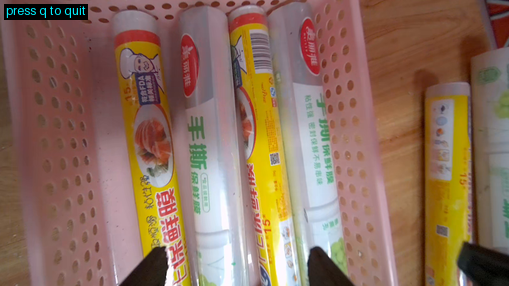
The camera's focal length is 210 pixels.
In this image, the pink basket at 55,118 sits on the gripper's left.
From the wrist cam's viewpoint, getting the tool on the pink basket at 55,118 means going up.
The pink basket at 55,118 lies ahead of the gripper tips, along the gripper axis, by 83 millimeters.
